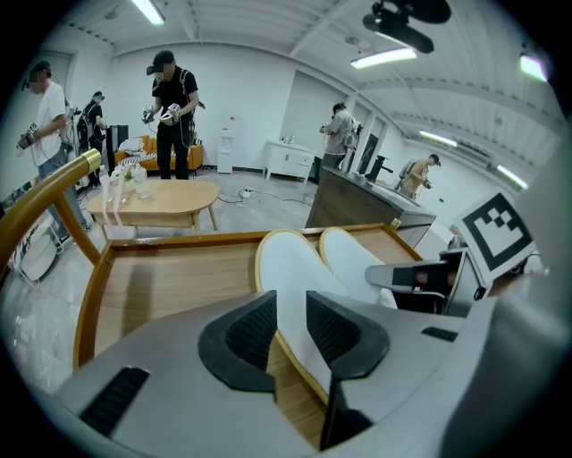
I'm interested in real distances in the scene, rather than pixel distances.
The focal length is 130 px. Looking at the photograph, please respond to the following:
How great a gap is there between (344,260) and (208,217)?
4.620 feet

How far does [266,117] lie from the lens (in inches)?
89.81

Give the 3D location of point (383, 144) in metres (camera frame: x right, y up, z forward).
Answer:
(2.975, 2.626, 3.389)

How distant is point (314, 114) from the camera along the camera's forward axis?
255.9 cm

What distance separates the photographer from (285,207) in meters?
1.85

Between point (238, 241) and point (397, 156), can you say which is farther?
point (397, 156)

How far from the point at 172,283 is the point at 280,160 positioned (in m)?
2.80

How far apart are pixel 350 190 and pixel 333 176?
5.15 inches

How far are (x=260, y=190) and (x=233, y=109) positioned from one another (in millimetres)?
1753

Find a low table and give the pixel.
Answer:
(151,199)

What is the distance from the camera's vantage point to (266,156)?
2700 mm

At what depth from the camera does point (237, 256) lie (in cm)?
18.8

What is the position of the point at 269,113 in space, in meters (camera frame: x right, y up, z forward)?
(-0.416, 2.302, 2.240)

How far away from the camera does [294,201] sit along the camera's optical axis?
2.06 m

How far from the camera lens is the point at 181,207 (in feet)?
1.93

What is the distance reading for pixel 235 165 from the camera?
106.04 inches

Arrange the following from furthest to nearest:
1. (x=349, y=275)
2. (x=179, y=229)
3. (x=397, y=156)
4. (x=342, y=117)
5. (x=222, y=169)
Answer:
(x=397, y=156)
(x=222, y=169)
(x=342, y=117)
(x=179, y=229)
(x=349, y=275)

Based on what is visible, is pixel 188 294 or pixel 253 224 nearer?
pixel 188 294
